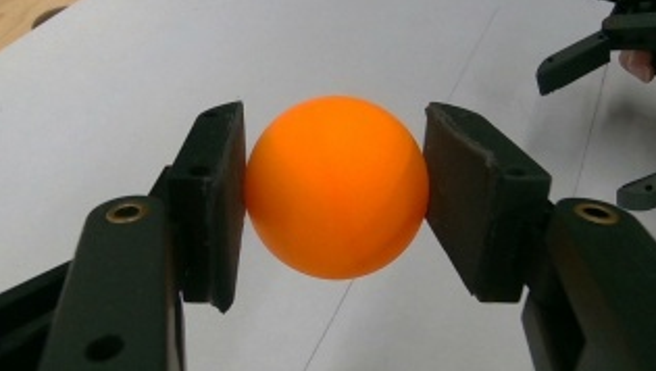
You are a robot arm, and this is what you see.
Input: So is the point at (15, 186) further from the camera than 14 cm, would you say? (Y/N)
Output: Y
